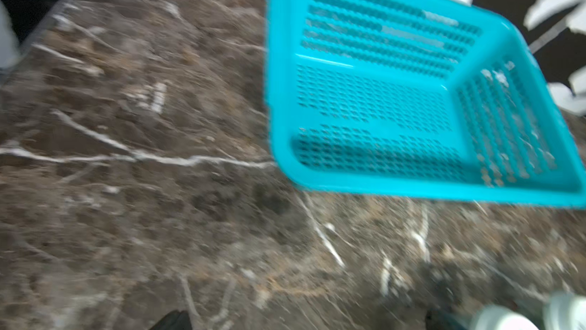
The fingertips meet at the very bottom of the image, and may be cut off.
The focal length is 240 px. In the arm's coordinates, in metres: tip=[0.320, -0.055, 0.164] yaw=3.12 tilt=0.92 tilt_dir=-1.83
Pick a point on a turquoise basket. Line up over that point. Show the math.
Turquoise basket: at (409, 100)
Going straight down, the gripper lands at: (262, 308)
Offset right in the image: about 0.210 m
Offset up in the image: about 0.276 m
Image right, in the arm's axes = (cos(yaw), sin(yaw)) = (cos(3.12), sin(3.12)) = (-1.000, 0.022)
Image up, in the arm's axes = (-sin(yaw), cos(yaw)) = (-0.022, -1.000)
Move = offset right * image right + offset up * image up = 0.210 * (-1.000, 0.022) + 0.276 * (-0.022, -1.000) = (-0.216, -0.271) m
Target = tip + move = (0.320, -0.055) + (-0.216, -0.271) = (0.104, -0.326) m
Length of the move = sqrt((-0.216)^2 + (-0.271)^2) = 0.347 m
Lined up already (within 0.02 m)? 0.347 >= 0.02, so no
